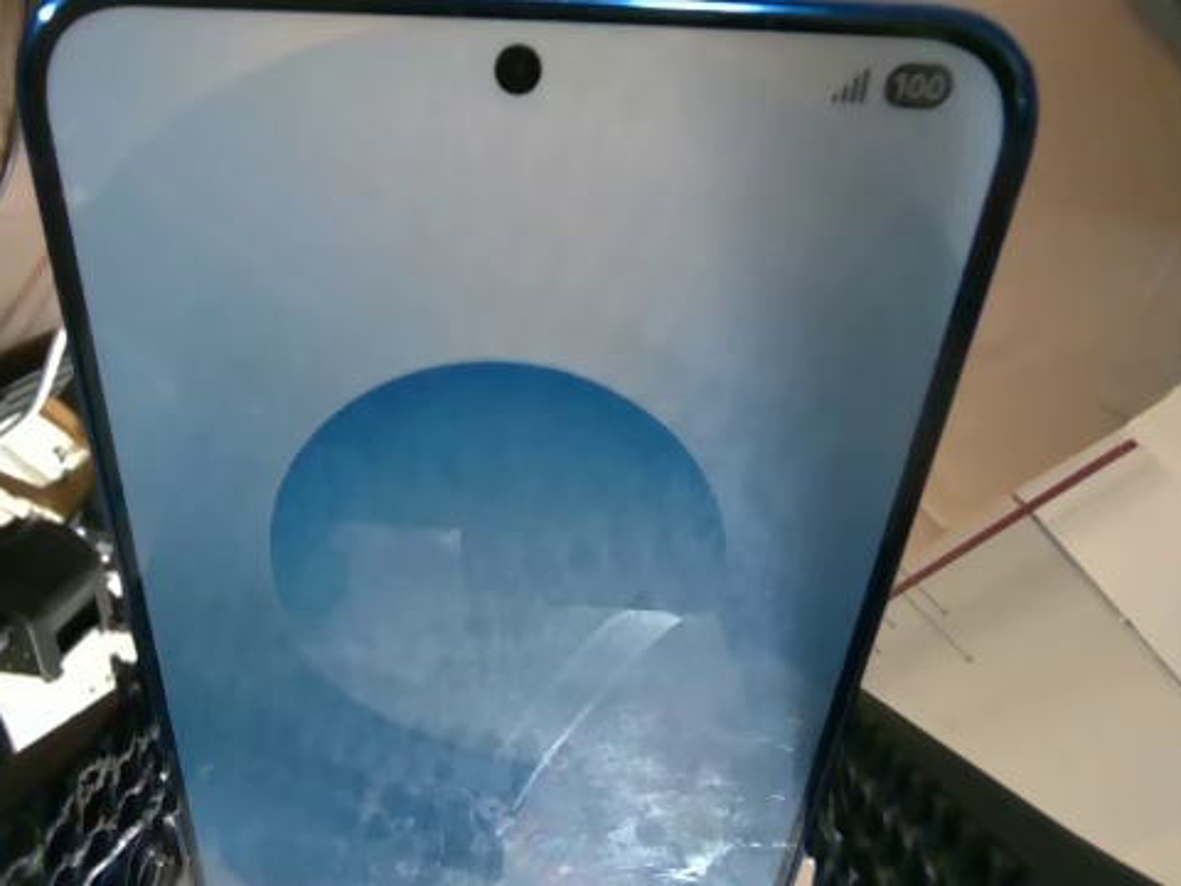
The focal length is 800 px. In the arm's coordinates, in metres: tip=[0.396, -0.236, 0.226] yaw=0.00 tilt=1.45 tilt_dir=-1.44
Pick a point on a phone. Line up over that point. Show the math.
Phone: pixel (525, 267)
Where the gripper would land: (487, 726)
Offset right in the picture: about 0.042 m
Offset up in the picture: about 0.012 m
Picture right, in the arm's axes = (cos(yaw), sin(yaw)) = (cos(0.00), sin(0.00)) = (1.000, 0.000)
Picture up, in the arm's axes = (-sin(yaw), cos(yaw)) = (0.000, 1.000)
Move = offset right * picture right + offset up * picture up = 0.042 * (1.000, 0.000) + 0.012 * (0.000, 1.000) = (0.042, 0.012) m
New position = tip + move = (0.396, -0.236) + (0.042, 0.012) = (0.438, -0.224) m
Distance to move = sqrt(0.042^2 + 0.012^2) = 0.044 m
Lined up already (within 0.02 m)? 0.044 >= 0.02, so no
